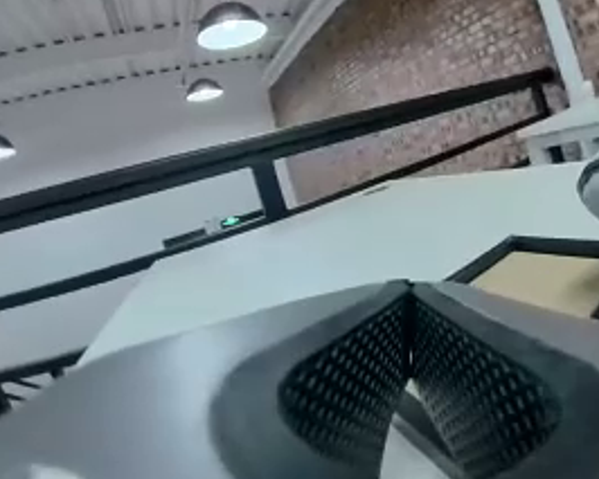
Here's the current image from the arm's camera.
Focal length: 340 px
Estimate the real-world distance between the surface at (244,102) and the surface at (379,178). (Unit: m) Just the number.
5.10
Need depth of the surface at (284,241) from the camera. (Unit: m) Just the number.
0.59
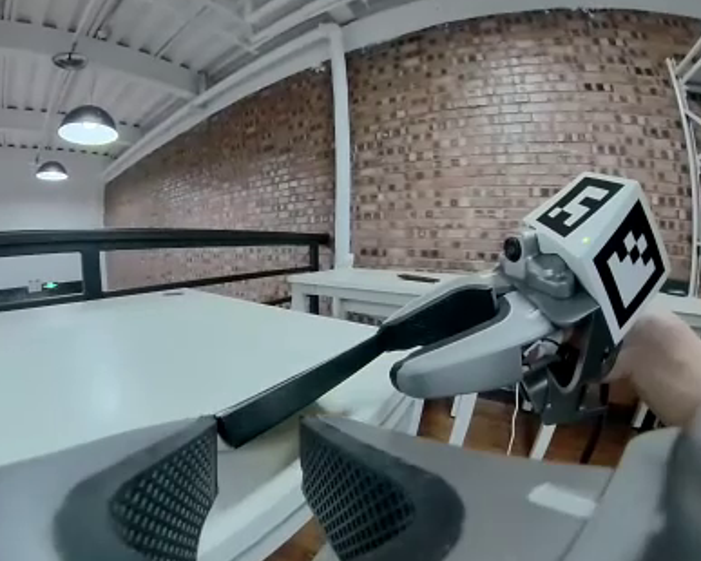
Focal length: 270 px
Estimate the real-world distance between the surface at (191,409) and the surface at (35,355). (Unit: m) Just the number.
0.28
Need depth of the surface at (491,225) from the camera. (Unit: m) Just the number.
1.65
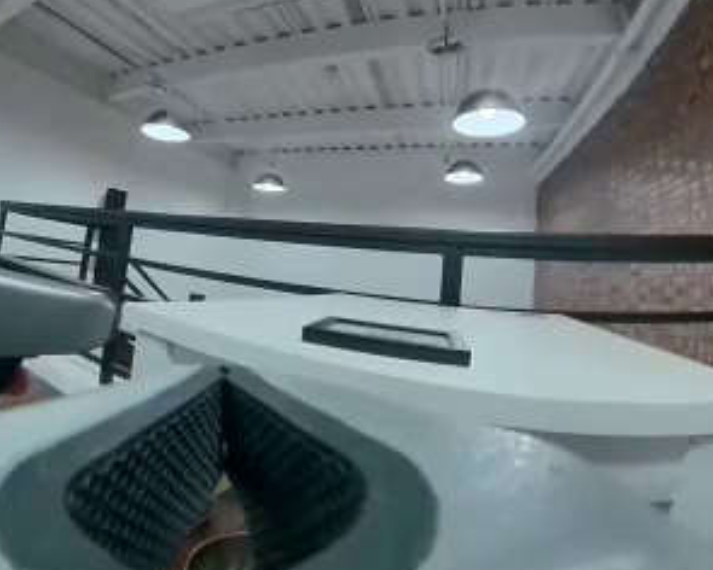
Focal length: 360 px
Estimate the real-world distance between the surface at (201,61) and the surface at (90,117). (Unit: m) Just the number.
1.61
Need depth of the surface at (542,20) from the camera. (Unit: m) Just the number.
2.55
